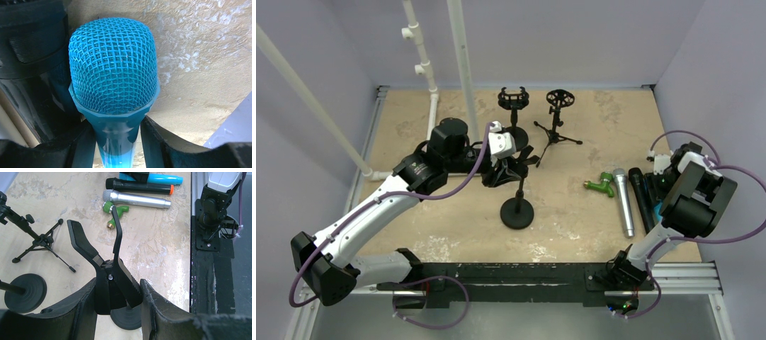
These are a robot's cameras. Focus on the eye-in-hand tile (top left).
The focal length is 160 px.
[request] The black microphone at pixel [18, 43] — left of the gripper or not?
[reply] yep
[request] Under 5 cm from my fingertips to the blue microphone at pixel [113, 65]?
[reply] nope
